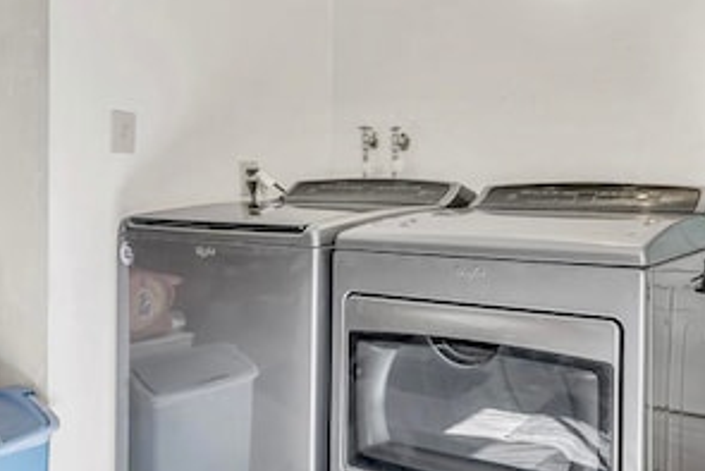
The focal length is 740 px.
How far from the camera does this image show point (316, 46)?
2.88m

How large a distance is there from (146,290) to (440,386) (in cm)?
92

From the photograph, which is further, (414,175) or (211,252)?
(414,175)

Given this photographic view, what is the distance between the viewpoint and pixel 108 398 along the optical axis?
234 centimetres

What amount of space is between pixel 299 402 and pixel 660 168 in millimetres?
1181

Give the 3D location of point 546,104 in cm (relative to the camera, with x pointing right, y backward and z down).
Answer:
(63, -230, -43)

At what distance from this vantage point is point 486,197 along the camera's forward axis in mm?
2255

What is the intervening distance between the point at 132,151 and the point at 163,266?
39cm

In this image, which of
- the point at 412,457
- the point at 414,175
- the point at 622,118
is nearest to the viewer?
the point at 412,457

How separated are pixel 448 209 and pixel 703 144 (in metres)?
0.79

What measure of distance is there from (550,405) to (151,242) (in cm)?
120

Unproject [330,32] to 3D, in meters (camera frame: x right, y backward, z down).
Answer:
(-0.07, -2.93, -0.80)

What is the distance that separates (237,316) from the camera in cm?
199

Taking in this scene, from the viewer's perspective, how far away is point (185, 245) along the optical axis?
211 centimetres

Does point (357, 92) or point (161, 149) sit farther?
point (357, 92)

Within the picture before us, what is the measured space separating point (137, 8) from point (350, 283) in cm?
112

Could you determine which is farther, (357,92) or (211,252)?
(357,92)

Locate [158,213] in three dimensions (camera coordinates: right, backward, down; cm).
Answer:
(-51, -222, -7)

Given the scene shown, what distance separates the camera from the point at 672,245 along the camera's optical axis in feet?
4.88

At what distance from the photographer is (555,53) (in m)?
2.26

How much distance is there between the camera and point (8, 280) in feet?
7.59

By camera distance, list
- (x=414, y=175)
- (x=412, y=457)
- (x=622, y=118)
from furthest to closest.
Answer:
(x=414, y=175) → (x=622, y=118) → (x=412, y=457)

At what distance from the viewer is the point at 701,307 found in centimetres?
169
